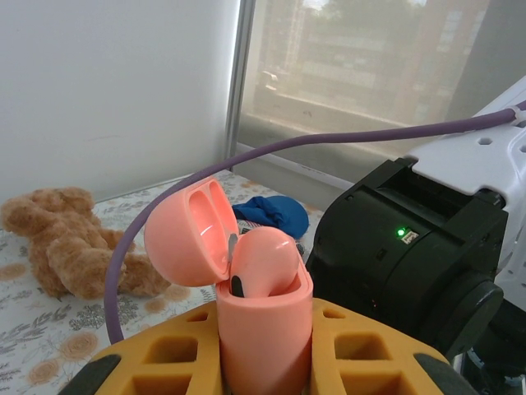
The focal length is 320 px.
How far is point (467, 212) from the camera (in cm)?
14.4
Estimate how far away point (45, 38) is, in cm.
56.7
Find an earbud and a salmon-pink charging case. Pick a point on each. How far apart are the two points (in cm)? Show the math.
Earbud: at (265, 257), depth ≈ 6.7 cm
Salmon-pink charging case: at (265, 332), depth ≈ 6.2 cm
Difference in the image plane ≈ 1.4 cm
Depth difference = 6.7 - 6.2 = 0.5 cm
Distance = √(difference in the image plane² + depth difference²) = √(1.4² + 0.5²) = 1.5 cm
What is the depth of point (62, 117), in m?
0.64
